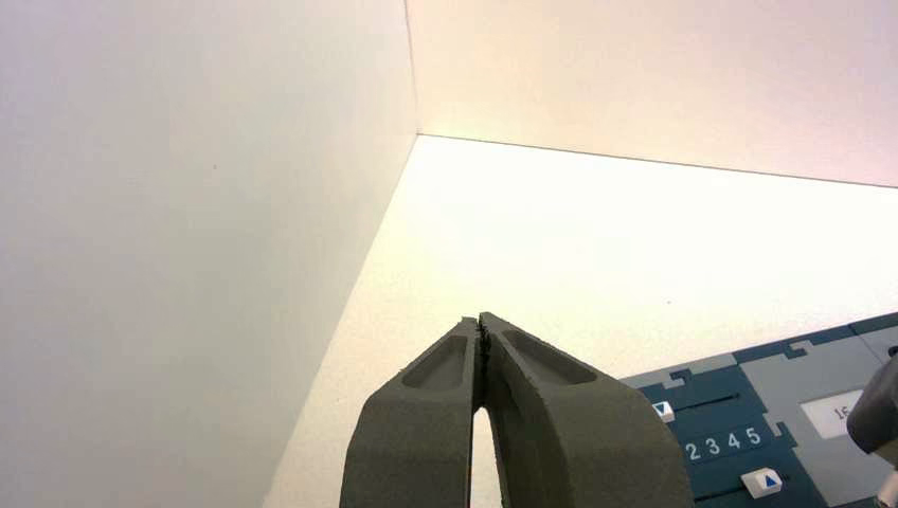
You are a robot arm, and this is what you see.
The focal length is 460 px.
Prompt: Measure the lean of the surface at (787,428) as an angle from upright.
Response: 89°

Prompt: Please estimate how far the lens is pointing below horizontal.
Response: 53°

